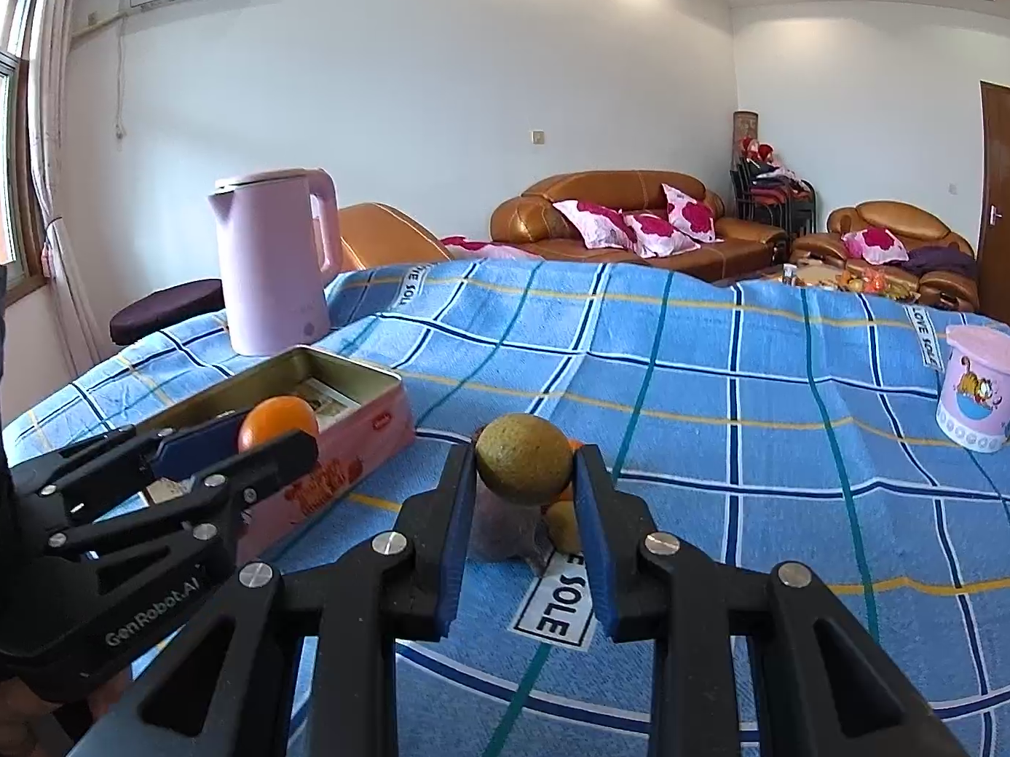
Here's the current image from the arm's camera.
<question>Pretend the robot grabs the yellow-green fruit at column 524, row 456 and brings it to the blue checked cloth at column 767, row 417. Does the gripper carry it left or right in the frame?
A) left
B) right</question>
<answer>B)</answer>
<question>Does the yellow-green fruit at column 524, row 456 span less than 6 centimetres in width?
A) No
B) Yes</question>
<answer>B)</answer>
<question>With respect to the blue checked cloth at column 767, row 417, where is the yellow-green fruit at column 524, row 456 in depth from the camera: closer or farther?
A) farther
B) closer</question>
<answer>B)</answer>
